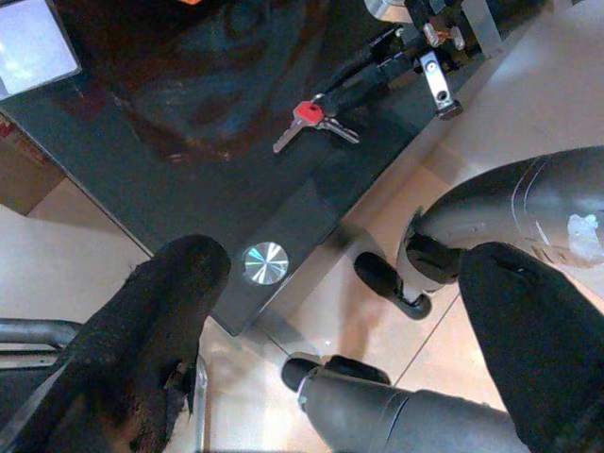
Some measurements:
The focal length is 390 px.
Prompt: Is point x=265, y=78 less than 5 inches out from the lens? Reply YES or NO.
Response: NO

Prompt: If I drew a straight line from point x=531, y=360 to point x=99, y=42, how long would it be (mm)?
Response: about 335 millimetres

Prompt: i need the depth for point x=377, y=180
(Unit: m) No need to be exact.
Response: about 0.28 metres

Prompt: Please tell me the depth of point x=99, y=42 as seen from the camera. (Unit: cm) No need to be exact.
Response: about 29 centimetres

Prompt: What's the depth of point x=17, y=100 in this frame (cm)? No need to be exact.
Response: about 27 centimetres

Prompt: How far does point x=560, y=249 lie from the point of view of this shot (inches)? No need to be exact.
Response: about 12 inches

